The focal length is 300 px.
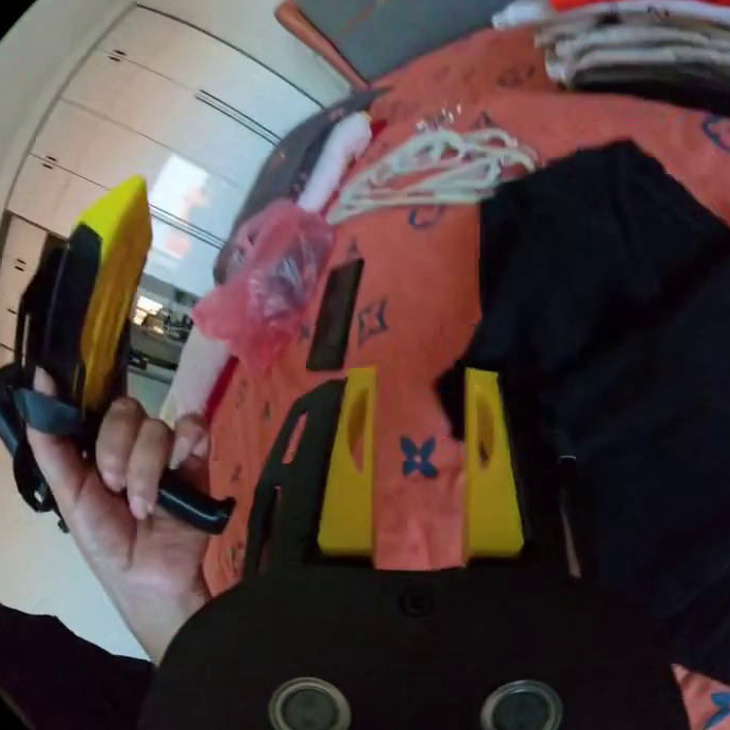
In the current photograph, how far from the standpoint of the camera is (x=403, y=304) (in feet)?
1.162

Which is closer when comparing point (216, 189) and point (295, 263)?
point (295, 263)

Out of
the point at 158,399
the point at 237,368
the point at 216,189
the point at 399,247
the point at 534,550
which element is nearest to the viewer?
the point at 534,550

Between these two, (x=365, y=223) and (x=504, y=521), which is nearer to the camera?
(x=504, y=521)

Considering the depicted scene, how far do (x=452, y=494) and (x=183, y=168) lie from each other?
8.672 ft

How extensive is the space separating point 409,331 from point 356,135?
687mm

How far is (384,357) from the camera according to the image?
13.80 inches

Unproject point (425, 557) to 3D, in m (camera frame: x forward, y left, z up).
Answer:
(0.224, -0.048, -0.169)

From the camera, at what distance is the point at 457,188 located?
334mm

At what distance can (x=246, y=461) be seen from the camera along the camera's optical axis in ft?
1.895

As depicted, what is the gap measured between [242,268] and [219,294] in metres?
0.133

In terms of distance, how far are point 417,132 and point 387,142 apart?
0.443 feet

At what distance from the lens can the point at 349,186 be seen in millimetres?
618

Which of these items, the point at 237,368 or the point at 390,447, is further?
the point at 237,368

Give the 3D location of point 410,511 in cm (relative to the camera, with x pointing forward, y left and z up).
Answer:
(25.2, -3.9, -13.5)

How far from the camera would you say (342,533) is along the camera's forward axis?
62mm

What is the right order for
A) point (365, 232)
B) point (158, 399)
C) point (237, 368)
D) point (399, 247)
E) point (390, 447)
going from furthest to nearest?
point (158, 399), point (237, 368), point (365, 232), point (399, 247), point (390, 447)

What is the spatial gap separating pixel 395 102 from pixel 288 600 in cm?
112.4

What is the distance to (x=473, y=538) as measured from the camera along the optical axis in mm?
57

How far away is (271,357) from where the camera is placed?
0.597 m

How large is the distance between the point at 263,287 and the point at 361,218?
22.3 centimetres

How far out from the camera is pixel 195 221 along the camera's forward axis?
1.974 metres

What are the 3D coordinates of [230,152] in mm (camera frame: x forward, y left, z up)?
(1817, 1077, 1588)
